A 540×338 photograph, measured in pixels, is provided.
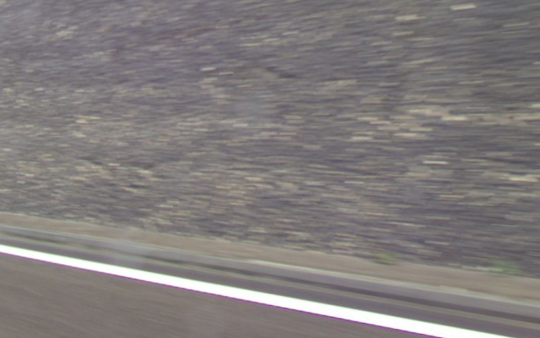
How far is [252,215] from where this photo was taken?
26.5 feet

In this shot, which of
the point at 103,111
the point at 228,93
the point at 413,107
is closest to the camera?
the point at 413,107

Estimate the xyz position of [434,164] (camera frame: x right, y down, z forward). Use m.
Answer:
(1.59, -0.05, 7.04)

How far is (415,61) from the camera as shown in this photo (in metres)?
7.33

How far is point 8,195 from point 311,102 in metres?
5.70

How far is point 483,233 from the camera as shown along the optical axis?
21.7 ft

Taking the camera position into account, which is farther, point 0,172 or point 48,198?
point 0,172

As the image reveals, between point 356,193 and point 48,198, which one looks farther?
point 48,198

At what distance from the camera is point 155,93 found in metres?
9.48

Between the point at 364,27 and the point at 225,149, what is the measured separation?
224cm

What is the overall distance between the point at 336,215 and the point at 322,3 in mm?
2483

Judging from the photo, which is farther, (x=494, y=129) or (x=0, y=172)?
(x=0, y=172)

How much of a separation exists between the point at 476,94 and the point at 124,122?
495cm

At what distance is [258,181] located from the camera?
26.7 feet

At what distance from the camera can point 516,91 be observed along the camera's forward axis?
22.1ft

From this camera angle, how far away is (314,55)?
811 cm

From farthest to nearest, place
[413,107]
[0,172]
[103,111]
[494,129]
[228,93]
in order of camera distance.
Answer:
[0,172], [103,111], [228,93], [413,107], [494,129]

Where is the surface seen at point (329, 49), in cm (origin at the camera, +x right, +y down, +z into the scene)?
(66, -133, 795)

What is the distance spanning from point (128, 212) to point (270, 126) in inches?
96.0

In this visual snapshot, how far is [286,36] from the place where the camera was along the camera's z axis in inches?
328

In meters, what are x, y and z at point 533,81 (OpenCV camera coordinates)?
(2.40, -0.80, 6.66)

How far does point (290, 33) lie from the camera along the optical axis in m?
8.34

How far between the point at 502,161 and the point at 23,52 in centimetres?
839
